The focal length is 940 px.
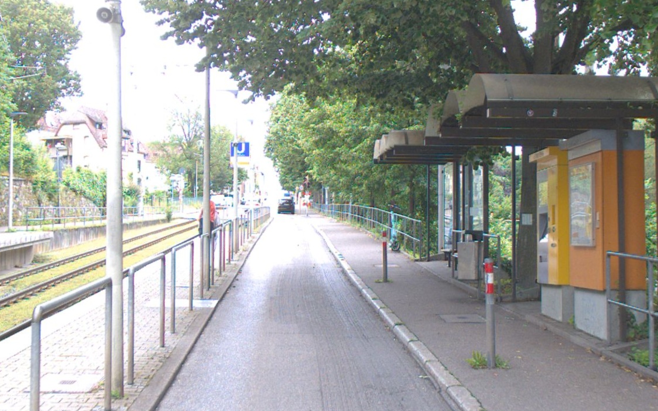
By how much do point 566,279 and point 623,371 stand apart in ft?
9.88

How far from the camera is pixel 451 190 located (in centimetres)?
2195

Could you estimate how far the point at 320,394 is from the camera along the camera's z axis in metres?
7.54

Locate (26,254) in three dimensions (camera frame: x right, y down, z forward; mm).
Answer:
(-11040, 1697, 34142)

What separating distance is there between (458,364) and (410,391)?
3.11ft

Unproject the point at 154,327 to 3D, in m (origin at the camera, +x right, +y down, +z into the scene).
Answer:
(-2.05, 1.38, 11.04)

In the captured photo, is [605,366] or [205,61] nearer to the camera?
[605,366]

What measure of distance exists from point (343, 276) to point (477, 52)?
5969mm

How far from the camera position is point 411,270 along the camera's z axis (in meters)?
20.0

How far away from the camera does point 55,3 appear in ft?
214

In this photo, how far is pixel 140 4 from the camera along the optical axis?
46.4 ft

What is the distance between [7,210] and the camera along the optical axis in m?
42.1

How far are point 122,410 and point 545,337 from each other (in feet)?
17.2

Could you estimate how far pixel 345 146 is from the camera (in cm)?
3306

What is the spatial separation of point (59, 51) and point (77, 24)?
215cm

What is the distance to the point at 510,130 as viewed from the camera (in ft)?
40.9

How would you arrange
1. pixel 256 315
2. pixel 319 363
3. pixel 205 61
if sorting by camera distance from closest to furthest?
pixel 319 363 < pixel 256 315 < pixel 205 61

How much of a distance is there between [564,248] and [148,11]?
7065mm

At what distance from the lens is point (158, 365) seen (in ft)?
28.2

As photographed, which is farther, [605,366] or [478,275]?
[478,275]

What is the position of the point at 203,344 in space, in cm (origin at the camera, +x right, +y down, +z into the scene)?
(-134, 142, 1008)

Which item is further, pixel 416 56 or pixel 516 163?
pixel 416 56

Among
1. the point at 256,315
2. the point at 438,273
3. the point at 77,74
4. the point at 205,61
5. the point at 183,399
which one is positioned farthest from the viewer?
the point at 77,74
